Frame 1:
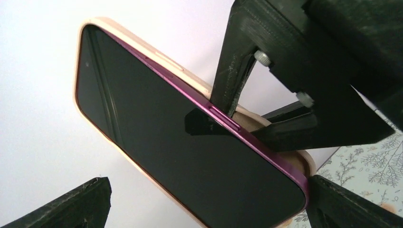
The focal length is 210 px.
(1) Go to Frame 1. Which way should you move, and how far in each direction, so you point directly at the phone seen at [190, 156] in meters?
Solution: left 0.009 m, up 0.002 m
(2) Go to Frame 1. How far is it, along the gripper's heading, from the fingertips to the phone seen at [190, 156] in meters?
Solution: 0.021 m
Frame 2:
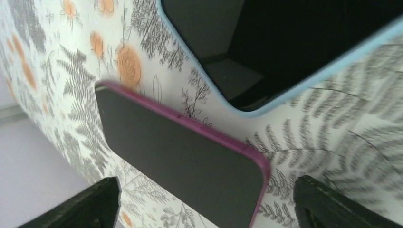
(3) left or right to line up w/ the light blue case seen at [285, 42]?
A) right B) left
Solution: A
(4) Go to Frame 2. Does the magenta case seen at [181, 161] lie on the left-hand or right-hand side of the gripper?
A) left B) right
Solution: A
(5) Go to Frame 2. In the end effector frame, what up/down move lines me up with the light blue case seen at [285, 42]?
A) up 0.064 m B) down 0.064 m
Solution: A
